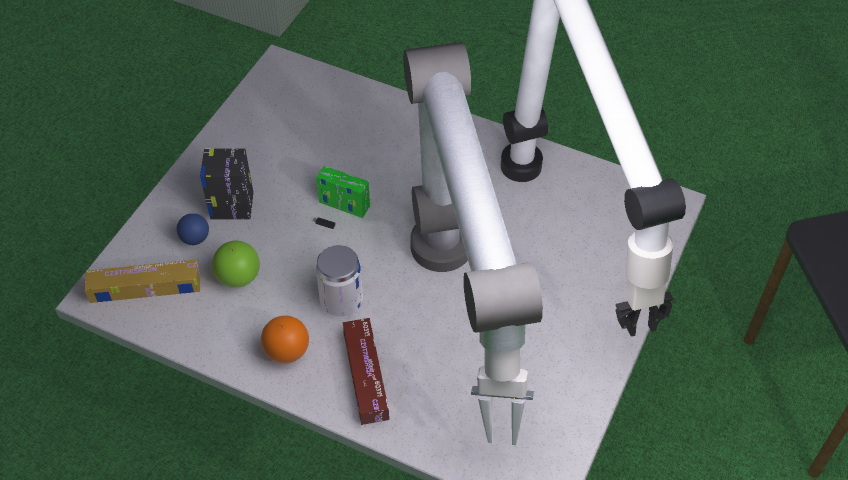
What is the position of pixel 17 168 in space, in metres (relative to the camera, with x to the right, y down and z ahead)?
(-1.170, -0.206, 3.255)

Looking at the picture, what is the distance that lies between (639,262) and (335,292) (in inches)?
20.60

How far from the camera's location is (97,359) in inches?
112.88

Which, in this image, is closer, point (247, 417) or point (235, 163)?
point (235, 163)

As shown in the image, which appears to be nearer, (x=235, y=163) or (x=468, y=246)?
(x=468, y=246)

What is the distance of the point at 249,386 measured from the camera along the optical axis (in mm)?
1842

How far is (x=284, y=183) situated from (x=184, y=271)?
277 millimetres

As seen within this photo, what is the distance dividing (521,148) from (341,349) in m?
0.498

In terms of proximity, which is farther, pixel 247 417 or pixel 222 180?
pixel 247 417

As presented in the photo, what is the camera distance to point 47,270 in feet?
9.959

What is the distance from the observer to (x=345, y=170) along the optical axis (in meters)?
2.124

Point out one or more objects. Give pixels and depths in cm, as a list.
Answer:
- box (227, 183): 197.1 cm

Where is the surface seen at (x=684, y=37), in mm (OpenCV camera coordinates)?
(827, -643, 3590)

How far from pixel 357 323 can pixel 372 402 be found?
0.496ft

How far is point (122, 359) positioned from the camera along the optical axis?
286.7cm

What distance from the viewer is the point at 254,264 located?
6.314 feet

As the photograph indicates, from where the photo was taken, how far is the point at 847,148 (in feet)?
10.838

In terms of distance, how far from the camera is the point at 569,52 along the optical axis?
3548 millimetres
